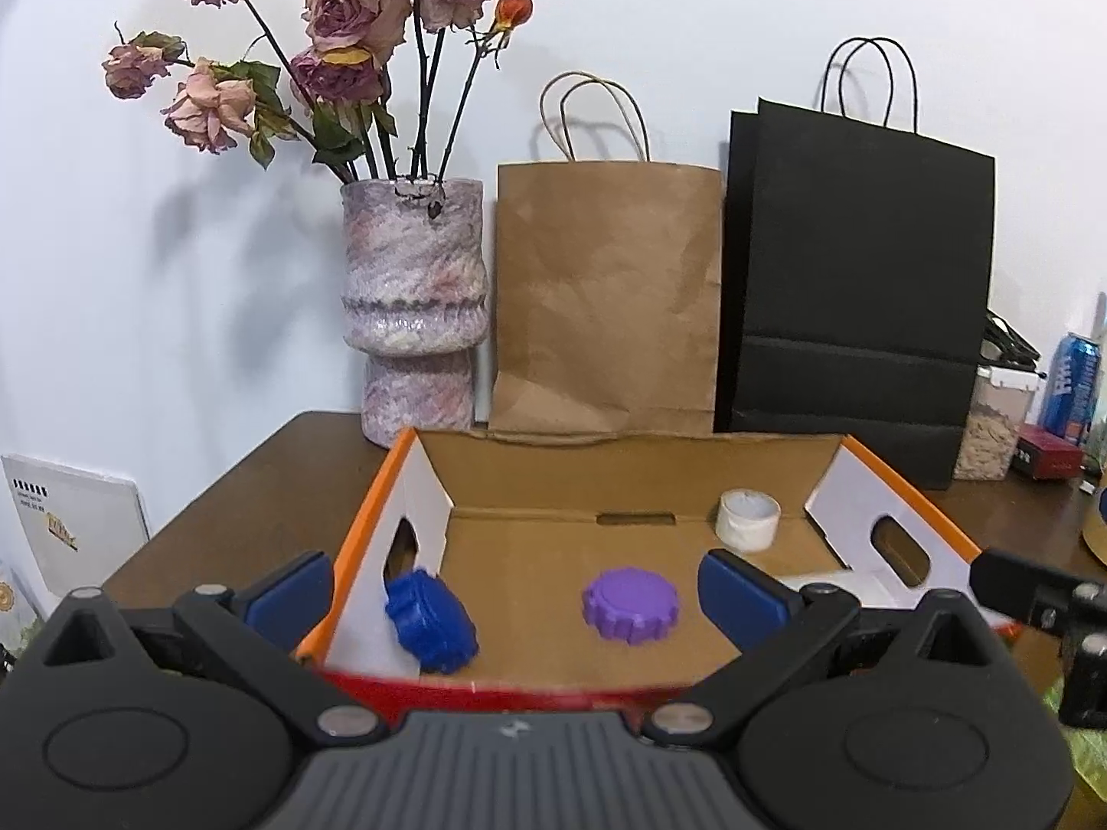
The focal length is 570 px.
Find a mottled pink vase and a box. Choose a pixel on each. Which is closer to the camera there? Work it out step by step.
Mottled pink vase: pixel (416, 274), depth ≈ 44.6 cm
Box: pixel (518, 523), depth ≈ 40.2 cm
Depths: 40.2 < 44.6
Closer to the camera: box
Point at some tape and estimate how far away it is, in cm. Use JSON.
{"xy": [748, 516], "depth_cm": 36.6}
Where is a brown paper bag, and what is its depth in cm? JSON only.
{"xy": [607, 253], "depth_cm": 48.1}
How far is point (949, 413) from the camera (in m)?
0.427
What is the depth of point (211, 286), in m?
0.608
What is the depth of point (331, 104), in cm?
40.2
